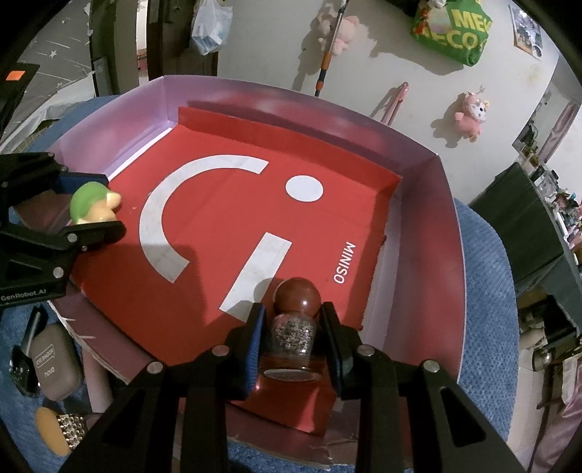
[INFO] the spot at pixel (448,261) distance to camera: 102 millimeters
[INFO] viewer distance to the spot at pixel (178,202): 162 millimeters
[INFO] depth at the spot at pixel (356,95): 910 millimeters
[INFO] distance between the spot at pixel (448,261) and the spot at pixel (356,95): 1174 millimeters
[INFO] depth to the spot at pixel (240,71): 982 millimeters
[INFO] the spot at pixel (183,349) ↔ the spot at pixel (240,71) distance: 1452 millimeters
